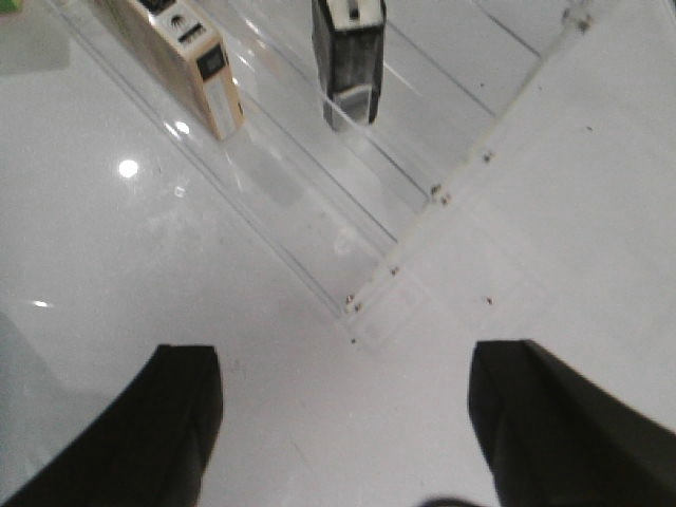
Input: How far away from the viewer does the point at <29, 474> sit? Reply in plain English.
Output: Roughly 289 millimeters from the viewpoint.
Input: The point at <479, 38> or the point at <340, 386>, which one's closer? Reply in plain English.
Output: The closer one is the point at <340, 386>.
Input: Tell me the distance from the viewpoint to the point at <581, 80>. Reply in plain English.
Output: It's roughly 376 millimeters from the lens.
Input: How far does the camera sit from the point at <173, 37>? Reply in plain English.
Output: Close to 273 millimeters.
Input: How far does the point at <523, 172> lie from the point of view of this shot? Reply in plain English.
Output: Estimated at 352 millimeters.
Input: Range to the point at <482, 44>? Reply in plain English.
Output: Around 384 millimeters.
